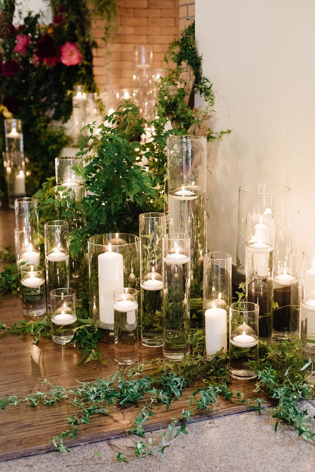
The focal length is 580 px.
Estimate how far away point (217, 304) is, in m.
1.974
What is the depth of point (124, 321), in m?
1.952
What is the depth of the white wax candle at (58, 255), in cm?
240.0
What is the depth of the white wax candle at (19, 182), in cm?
446.9
